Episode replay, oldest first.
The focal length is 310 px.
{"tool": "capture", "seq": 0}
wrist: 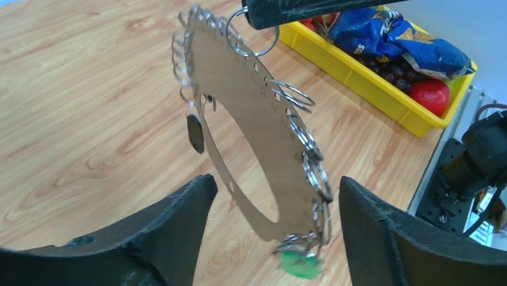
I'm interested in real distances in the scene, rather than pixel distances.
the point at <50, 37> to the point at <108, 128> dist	20.6cm.
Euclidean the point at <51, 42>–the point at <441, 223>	65.8cm.
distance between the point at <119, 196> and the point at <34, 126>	14.9cm.
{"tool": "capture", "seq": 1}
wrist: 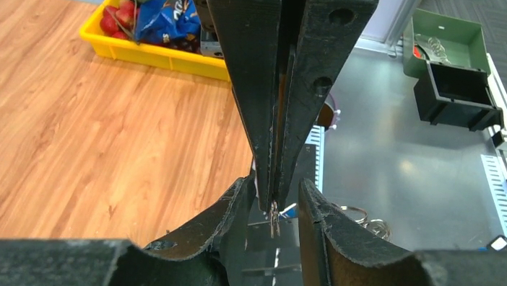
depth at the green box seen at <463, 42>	81.1cm.
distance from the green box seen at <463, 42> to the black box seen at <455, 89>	21.5cm.
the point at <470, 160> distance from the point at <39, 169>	80.1cm.
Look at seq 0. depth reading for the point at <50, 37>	51.2cm.
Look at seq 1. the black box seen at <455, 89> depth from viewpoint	69.5cm.
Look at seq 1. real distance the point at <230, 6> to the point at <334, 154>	52.9cm.
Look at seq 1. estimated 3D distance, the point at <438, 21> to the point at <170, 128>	73.8cm.
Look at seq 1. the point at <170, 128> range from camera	60.1cm.
